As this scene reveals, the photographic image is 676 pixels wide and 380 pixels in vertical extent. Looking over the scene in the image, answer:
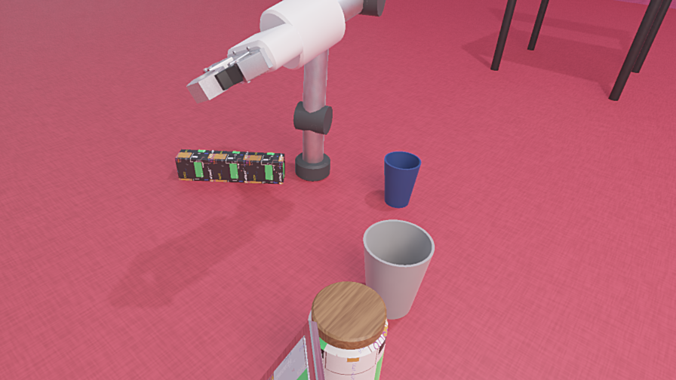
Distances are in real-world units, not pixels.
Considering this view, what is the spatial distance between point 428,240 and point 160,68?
1139 mm

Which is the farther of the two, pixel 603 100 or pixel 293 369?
pixel 603 100

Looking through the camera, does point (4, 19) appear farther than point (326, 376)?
Yes

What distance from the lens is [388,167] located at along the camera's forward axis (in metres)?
0.714

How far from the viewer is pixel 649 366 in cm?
50.8

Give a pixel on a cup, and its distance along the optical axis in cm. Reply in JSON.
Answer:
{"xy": [400, 178], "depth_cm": 71.1}

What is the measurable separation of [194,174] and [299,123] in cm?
22.4

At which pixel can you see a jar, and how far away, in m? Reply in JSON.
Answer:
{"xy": [350, 330], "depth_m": 0.357}

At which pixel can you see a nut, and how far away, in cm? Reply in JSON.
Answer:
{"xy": [205, 86], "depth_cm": 41.9}

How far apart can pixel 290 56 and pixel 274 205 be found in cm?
35.3

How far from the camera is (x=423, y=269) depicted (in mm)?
498

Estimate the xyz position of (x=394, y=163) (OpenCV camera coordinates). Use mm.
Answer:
(102, -49, 758)

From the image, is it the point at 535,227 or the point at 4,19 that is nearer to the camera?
the point at 535,227

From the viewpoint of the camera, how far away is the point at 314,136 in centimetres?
77.4

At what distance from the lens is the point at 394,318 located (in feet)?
1.801

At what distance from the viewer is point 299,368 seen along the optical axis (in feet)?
1.038

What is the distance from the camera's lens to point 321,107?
29.49 inches

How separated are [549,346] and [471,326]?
0.097m

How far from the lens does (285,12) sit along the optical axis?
455 millimetres

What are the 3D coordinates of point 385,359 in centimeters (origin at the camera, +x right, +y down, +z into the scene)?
(5.7, 20.4, 50.0)
